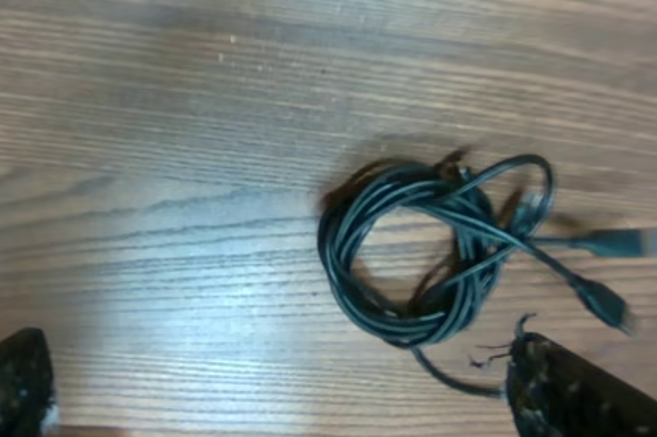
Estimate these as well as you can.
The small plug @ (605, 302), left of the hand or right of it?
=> Right.
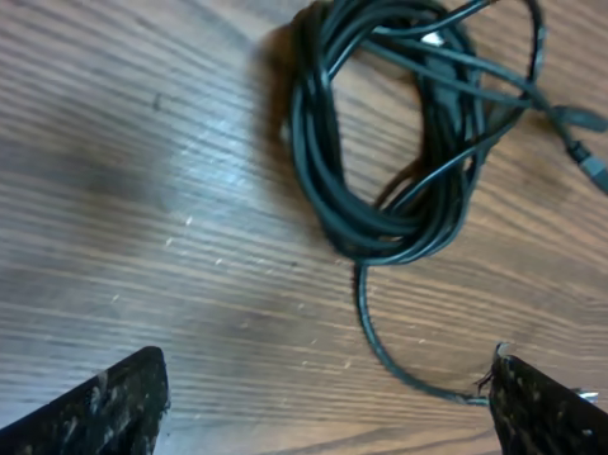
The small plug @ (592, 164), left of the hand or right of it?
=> Right.
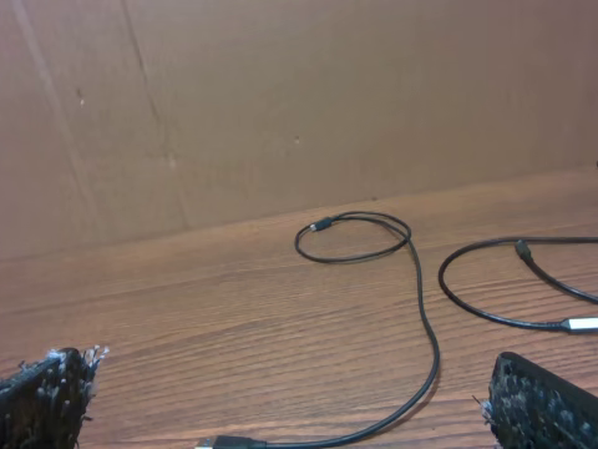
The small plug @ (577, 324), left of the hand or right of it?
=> Right.
